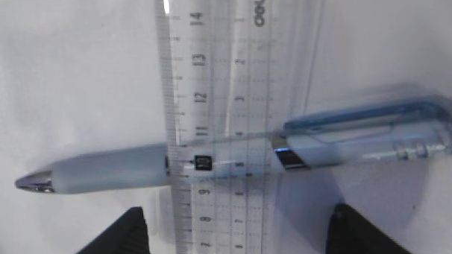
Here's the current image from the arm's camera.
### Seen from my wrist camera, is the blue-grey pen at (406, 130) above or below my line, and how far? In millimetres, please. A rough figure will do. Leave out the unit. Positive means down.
-34

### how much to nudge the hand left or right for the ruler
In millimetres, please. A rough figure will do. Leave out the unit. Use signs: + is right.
-4

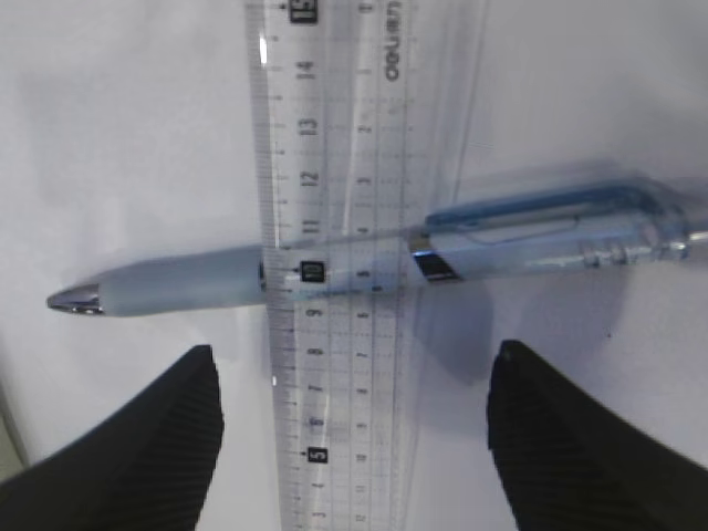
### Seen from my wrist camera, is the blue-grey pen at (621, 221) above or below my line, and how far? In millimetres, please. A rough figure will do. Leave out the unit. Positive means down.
-33

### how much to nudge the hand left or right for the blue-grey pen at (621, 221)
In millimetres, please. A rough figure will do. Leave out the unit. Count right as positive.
52

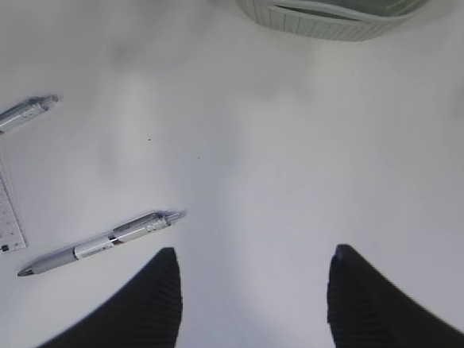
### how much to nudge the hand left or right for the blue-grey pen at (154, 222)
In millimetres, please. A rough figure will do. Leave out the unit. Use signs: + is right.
-81

